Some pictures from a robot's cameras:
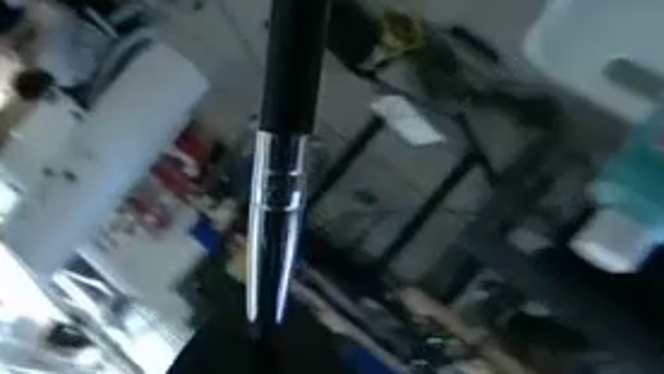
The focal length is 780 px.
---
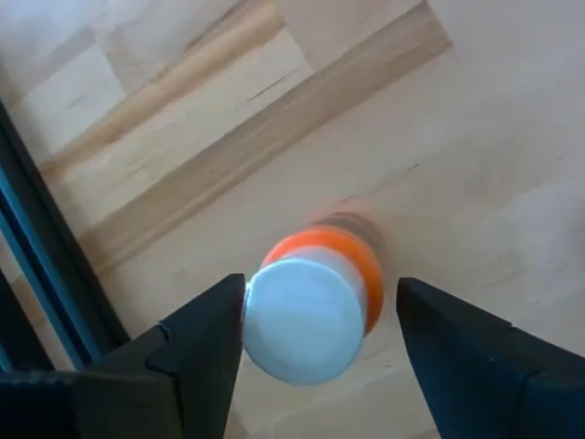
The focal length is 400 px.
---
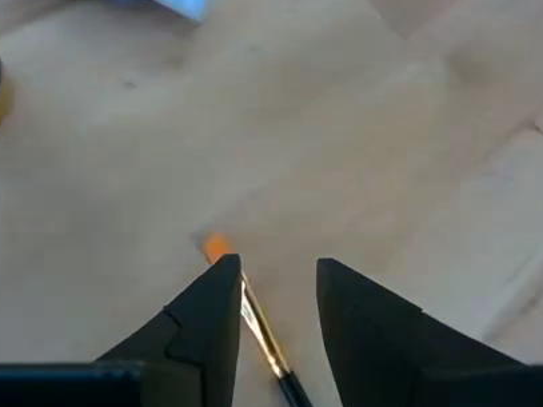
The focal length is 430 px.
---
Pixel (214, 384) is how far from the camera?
About 7 centimetres
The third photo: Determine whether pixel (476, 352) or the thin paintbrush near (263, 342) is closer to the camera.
Pixel (476, 352)
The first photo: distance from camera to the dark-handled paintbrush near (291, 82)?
About 10 centimetres
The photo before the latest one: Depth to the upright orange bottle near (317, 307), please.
About 8 centimetres
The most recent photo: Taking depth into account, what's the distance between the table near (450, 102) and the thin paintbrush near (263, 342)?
About 13 centimetres
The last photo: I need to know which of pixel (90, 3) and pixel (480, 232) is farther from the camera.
Pixel (480, 232)
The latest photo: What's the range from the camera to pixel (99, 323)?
About 12 centimetres
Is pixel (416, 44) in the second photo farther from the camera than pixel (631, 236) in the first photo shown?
No
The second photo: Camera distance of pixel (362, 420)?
About 18 centimetres
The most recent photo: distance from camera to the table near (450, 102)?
About 20 centimetres
